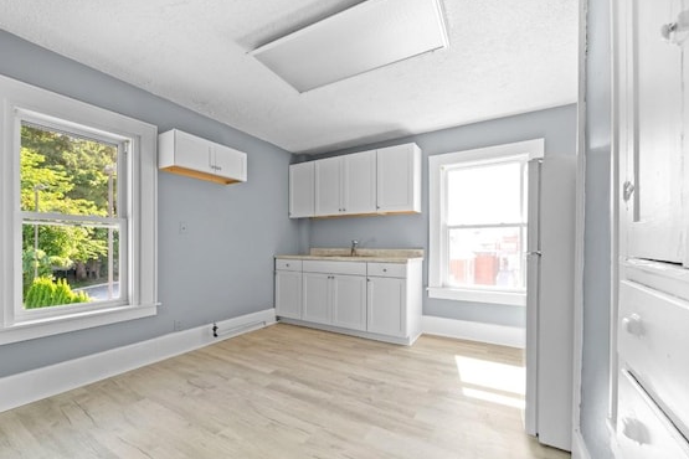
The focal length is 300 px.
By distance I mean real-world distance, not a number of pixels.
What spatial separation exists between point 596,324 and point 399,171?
102 inches

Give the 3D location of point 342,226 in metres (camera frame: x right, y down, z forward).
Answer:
(-0.04, -0.04, 4.23)

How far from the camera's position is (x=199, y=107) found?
298 centimetres

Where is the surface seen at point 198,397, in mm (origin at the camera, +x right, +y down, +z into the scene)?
(-1003, 1150, 1985)

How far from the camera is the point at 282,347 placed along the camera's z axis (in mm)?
2970

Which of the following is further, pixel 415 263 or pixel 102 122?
pixel 415 263

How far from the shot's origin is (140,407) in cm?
185

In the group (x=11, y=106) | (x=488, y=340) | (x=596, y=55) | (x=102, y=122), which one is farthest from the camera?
(x=488, y=340)

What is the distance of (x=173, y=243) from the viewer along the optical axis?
112 inches

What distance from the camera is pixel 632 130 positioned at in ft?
2.45

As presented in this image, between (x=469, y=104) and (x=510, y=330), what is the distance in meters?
2.30

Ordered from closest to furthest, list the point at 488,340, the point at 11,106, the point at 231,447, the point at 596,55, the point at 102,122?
the point at 596,55 < the point at 231,447 < the point at 11,106 < the point at 102,122 < the point at 488,340

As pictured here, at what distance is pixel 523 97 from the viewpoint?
2.83 m

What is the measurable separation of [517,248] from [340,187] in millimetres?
2131

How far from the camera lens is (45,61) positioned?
6.85ft

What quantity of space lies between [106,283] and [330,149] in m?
3.04

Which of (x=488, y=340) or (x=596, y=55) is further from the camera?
(x=488, y=340)

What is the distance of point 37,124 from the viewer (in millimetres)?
2111

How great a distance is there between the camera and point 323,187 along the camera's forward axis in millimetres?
4035

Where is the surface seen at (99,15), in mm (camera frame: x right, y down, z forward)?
(-1484, -1293, 1812)

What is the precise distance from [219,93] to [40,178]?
58.6 inches

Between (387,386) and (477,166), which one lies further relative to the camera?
(477,166)

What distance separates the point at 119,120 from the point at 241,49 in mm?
1225
